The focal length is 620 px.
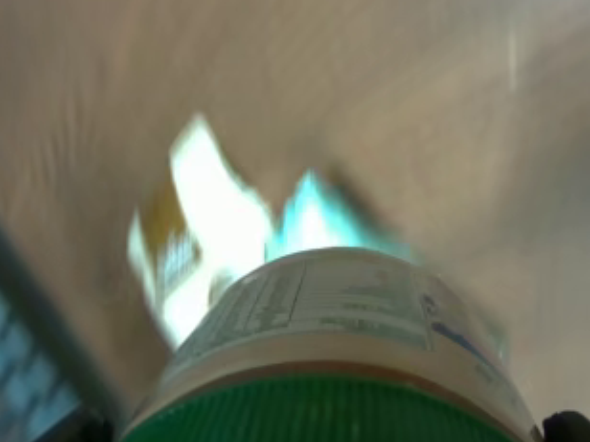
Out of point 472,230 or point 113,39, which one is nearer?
point 472,230

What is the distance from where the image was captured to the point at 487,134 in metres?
0.252

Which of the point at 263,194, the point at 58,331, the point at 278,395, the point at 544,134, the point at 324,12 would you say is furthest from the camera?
the point at 58,331

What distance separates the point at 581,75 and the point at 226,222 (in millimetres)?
213

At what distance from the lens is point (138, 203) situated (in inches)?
17.67

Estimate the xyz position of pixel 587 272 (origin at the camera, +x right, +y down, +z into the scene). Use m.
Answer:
(0.122, 0.022, 0.250)

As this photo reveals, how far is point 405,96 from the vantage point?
269 mm

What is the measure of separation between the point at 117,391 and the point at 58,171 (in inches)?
9.75

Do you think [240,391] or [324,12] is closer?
[240,391]

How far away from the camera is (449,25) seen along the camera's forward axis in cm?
24.1

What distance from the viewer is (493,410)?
0.250 ft

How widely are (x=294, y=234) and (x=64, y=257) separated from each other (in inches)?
13.11

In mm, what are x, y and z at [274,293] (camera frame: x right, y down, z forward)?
(-3, 11, 96)

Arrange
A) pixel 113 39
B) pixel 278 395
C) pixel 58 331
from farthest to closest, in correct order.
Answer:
1. pixel 58 331
2. pixel 113 39
3. pixel 278 395

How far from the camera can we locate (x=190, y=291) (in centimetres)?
40.1

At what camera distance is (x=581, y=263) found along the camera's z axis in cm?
25.0

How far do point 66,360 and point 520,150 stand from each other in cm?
50.8

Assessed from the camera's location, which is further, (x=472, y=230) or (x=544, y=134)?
(x=472, y=230)

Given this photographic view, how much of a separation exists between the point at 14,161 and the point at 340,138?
0.356 meters

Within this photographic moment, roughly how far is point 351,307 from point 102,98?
367mm

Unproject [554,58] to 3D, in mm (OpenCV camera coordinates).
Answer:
(95, -60, 220)

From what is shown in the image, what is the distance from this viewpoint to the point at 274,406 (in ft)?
0.225

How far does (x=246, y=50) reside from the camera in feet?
1.039
